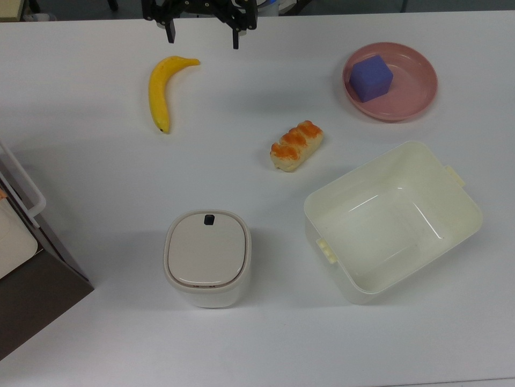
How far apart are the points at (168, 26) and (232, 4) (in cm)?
9.4
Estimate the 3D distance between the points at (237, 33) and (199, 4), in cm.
7.0
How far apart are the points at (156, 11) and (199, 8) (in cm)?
6.4
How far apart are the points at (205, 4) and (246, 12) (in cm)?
5.3
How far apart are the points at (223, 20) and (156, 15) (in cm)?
9.3
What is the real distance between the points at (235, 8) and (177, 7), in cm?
7.9
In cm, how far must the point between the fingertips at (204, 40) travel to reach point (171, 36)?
4.6
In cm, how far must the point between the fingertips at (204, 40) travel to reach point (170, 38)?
4.7
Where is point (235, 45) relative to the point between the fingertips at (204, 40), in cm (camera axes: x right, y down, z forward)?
4.7, 1.0, -0.8
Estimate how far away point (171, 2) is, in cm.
63.1
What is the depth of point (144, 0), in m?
0.613
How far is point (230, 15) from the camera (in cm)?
63.2
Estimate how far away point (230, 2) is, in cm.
63.8
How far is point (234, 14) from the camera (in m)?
0.652
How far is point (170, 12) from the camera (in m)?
0.623
